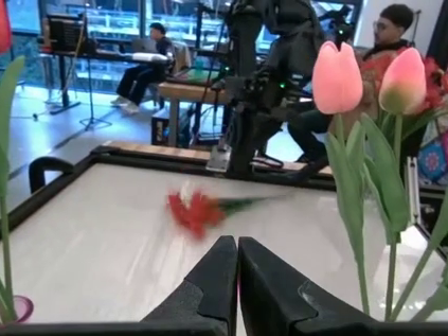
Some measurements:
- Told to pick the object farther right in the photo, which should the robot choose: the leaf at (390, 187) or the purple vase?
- the leaf
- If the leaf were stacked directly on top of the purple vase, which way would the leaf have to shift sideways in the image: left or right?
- left
